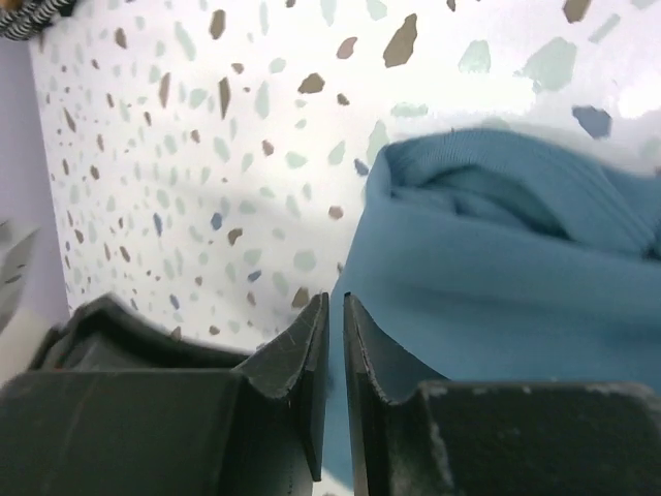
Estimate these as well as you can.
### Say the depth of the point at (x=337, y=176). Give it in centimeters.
23.3 cm

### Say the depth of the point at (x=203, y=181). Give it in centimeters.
31.1 cm

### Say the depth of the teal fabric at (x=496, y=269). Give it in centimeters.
15.9 cm

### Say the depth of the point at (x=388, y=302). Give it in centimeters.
19.6 cm

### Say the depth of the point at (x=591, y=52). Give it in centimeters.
14.9 cm

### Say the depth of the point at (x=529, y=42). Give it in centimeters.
16.1 cm

